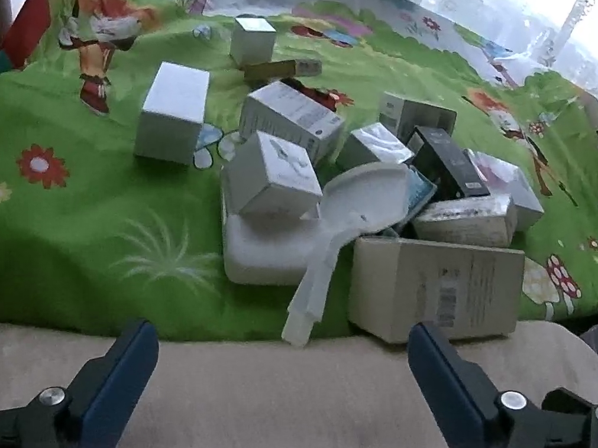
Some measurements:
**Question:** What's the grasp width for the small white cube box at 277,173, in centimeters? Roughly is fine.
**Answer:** 6 centimeters.

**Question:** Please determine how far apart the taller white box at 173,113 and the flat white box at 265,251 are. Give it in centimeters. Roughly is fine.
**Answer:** 11 centimeters.

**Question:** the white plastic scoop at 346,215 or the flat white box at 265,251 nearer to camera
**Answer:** The flat white box.

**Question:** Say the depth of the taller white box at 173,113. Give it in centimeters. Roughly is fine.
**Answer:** 22 centimeters.

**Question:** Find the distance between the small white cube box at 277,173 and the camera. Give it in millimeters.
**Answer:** 192 millimeters.

